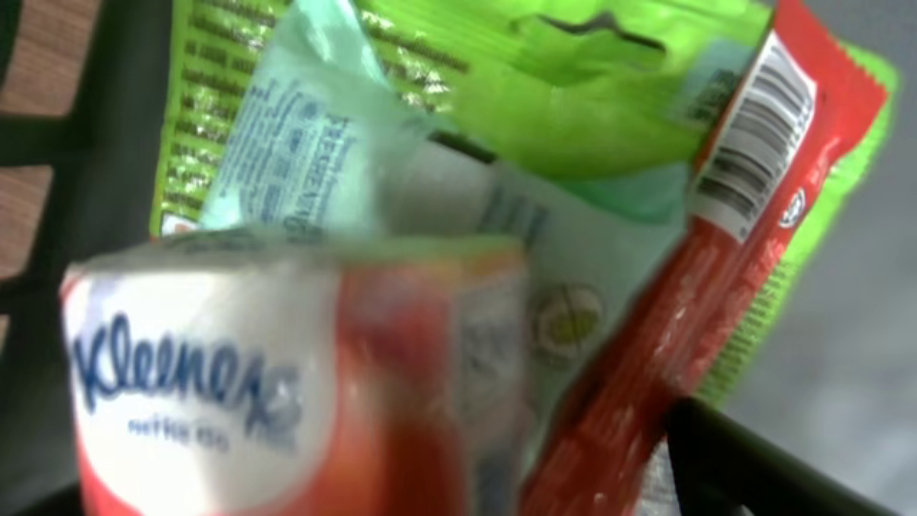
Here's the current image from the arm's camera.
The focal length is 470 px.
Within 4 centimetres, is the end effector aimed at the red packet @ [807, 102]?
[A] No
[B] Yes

A

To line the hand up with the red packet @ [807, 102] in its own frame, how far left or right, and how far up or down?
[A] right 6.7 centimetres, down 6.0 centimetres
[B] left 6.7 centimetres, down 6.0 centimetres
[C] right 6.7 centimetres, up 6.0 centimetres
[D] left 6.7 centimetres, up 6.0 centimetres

C

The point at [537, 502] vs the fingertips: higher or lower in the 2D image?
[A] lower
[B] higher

A

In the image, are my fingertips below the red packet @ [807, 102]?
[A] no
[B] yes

B

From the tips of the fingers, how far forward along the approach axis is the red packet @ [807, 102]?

2.1 centimetres

